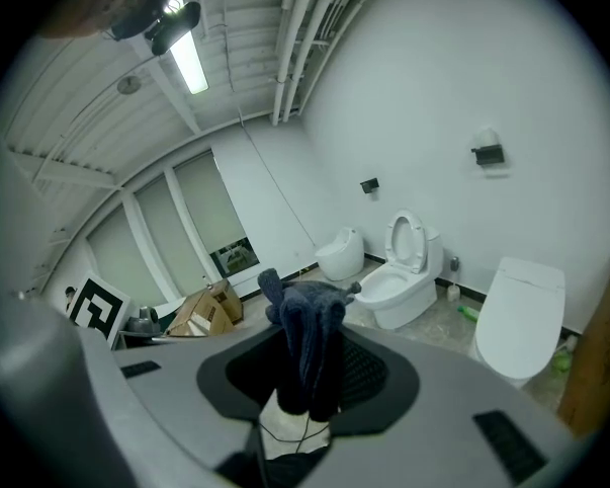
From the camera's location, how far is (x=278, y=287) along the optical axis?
0.104m

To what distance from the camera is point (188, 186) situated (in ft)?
6.869

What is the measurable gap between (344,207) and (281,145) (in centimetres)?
144.1

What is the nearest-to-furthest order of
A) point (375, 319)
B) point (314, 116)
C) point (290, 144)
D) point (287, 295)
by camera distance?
point (287, 295)
point (375, 319)
point (314, 116)
point (290, 144)

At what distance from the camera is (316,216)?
2.535 m

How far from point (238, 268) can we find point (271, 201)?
1.237 metres

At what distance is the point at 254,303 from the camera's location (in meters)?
2.218

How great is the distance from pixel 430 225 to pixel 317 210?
1.738 metres

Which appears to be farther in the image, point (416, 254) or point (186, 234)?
point (186, 234)

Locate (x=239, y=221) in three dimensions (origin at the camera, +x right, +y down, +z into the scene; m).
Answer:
(-1.047, -0.366, 2.321)

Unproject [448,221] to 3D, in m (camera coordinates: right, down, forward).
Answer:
(1.075, -0.179, 0.885)

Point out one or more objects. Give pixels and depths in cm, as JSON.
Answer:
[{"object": "open toilet", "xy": [404, 268], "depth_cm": 101.2}, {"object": "dark blue cloth", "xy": [306, 327], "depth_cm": 8.6}]

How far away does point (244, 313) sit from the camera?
6.648 feet

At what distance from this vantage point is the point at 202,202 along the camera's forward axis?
218.3cm

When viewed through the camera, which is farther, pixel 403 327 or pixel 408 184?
pixel 408 184

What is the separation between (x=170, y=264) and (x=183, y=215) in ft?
2.946

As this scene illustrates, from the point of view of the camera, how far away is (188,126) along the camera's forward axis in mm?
1458

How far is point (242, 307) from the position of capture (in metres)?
2.193
